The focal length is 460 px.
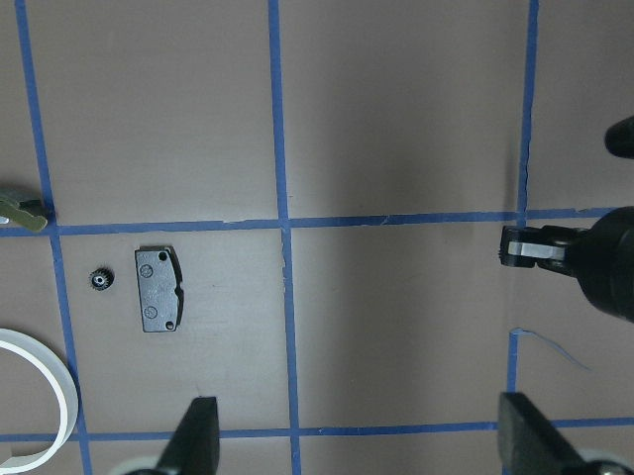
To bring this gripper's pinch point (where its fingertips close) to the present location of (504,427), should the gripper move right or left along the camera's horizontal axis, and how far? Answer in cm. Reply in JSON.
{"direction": "right", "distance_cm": 4.4}

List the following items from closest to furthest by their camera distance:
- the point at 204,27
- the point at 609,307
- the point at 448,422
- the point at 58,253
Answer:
the point at 609,307, the point at 204,27, the point at 58,253, the point at 448,422

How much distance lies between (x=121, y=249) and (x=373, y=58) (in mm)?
319

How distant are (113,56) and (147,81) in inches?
1.52

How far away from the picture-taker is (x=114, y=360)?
49.9cm

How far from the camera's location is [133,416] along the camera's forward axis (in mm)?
512

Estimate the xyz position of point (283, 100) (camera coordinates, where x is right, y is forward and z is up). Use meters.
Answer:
(-0.037, 0.447, 0.133)

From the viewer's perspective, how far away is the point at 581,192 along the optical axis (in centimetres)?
46.4

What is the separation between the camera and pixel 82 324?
0.491 metres

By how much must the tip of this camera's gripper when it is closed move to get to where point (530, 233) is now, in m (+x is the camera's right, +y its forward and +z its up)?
(0.148, 0.191, 0.061)

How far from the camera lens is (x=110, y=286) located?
1.584ft

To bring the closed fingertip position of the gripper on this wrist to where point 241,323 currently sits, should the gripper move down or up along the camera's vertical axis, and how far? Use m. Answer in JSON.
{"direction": "down", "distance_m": 0.034}

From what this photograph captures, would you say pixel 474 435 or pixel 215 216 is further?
pixel 474 435

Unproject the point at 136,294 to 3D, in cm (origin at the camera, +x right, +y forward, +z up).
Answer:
(-19.6, 48.5, -6.1)

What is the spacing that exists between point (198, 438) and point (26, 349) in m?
0.452

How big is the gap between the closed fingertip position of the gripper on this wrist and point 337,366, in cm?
35.0

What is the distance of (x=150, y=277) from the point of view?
1.545 feet

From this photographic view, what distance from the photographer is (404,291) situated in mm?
484

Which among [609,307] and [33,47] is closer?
[609,307]

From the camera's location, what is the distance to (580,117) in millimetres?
450

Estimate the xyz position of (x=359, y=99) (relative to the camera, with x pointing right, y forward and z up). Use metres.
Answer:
(0.037, 0.446, 0.134)

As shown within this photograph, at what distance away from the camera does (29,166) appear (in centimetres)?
45.9

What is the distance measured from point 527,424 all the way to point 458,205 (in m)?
0.361

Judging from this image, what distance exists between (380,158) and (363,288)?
0.446 ft

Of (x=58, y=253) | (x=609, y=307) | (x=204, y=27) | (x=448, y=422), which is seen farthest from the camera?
(x=448, y=422)

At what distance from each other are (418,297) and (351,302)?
7.1 cm

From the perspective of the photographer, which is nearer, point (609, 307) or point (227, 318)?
point (609, 307)
